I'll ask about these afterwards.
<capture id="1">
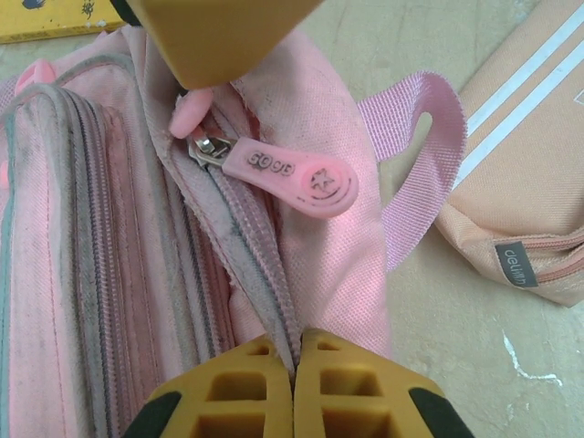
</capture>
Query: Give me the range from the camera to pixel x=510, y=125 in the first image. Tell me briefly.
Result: Somewhere near 19 cm.
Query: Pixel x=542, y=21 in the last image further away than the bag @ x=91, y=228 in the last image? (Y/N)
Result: Y
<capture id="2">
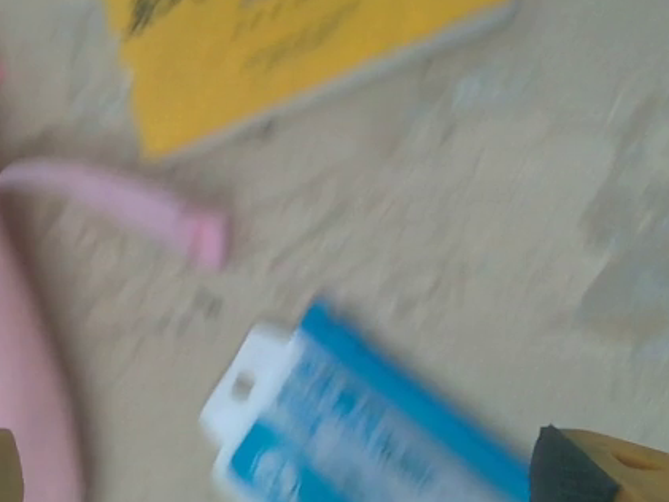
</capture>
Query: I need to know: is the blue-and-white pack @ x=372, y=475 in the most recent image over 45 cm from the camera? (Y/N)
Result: N
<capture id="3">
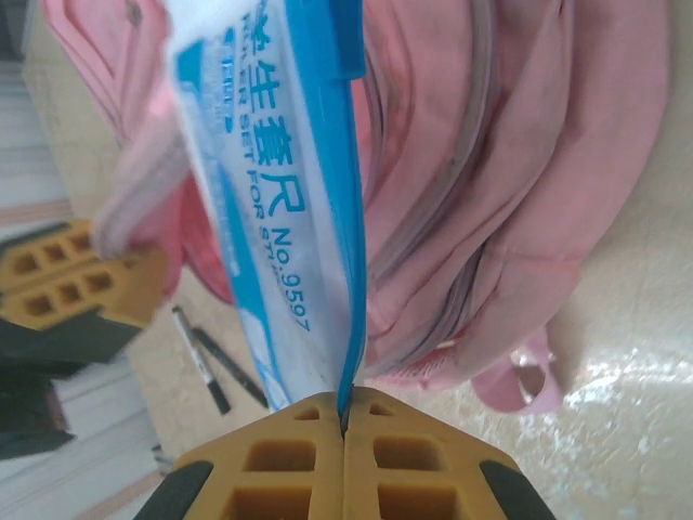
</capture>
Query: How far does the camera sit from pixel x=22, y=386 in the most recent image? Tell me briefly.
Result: Looks like 18 cm.
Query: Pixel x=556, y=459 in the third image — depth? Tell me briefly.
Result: About 23 cm from the camera.
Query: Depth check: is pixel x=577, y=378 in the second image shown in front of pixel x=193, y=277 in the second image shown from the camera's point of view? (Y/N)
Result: Y
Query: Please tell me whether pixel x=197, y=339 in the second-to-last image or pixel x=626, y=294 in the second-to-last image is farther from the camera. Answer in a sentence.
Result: Pixel x=197, y=339 in the second-to-last image is more distant.
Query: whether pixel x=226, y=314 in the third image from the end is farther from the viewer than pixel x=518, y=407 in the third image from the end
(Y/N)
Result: N
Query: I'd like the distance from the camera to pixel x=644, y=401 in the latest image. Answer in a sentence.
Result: It's about 19 cm away.
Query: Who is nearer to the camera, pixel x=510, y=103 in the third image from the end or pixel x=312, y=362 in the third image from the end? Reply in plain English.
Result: Should be pixel x=312, y=362 in the third image from the end.
